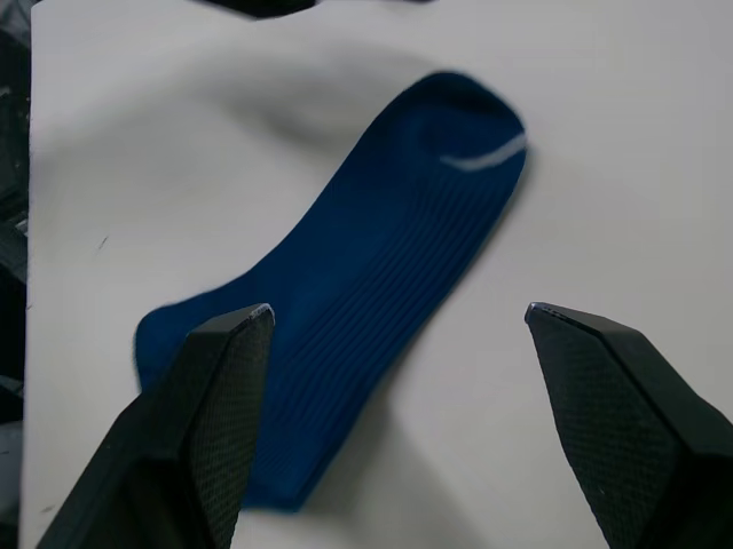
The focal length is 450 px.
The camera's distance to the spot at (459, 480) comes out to 5.0 in.
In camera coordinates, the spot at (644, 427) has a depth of 2.5 in.
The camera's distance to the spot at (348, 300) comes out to 6.5 in.
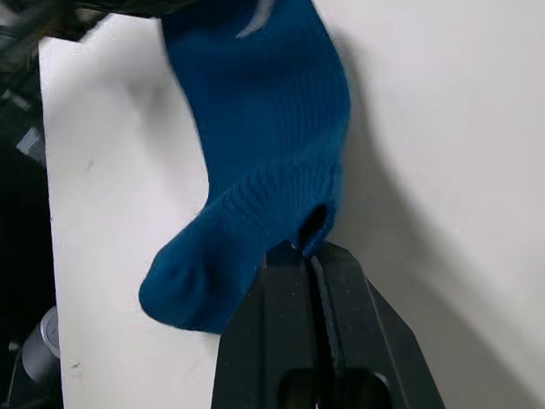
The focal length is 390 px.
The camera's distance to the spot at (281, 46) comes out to 6.7 in.
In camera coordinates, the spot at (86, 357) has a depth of 7.4 in.
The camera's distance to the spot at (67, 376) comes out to 7.5 in.
